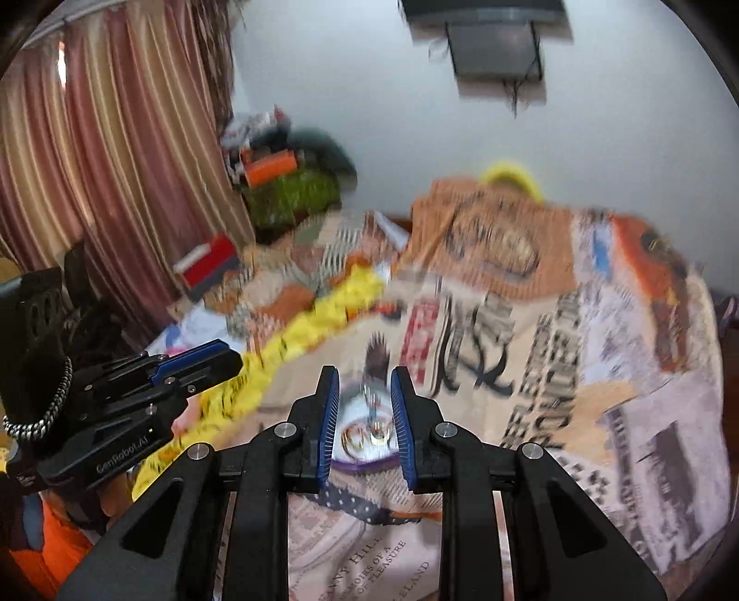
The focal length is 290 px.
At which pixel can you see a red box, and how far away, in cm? (x=208, y=264), 108.1 centimetres
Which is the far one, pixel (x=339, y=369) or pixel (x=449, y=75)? pixel (x=449, y=75)
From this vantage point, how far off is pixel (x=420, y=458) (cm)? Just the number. 7.1
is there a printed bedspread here yes
